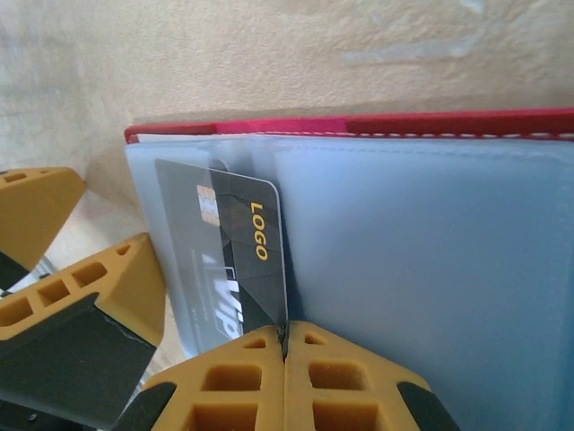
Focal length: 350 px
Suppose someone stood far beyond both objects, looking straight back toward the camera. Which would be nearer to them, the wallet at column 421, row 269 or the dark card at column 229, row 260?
the dark card
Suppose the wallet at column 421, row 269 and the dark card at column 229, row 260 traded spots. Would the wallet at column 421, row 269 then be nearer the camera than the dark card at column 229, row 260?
no
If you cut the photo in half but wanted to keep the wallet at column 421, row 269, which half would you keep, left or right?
right
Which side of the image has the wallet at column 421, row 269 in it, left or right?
right
